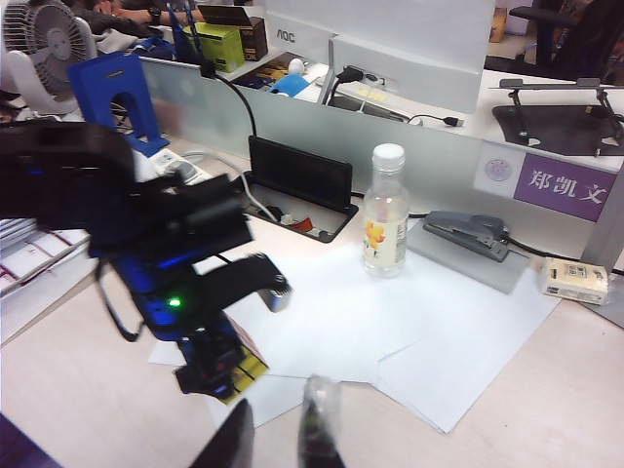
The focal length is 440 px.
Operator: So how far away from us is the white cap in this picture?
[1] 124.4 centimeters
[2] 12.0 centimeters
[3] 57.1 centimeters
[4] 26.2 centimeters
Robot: 3
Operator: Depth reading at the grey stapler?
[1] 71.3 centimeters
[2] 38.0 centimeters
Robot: 1
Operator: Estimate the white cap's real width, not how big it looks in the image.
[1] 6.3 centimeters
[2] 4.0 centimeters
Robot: 2
